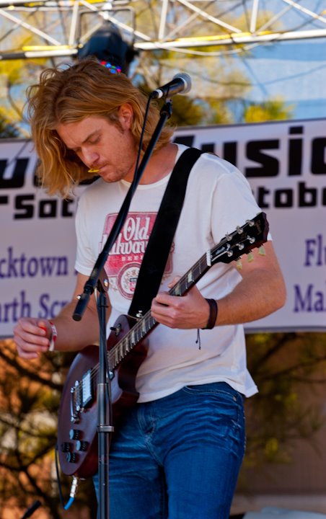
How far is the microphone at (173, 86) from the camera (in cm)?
489.8
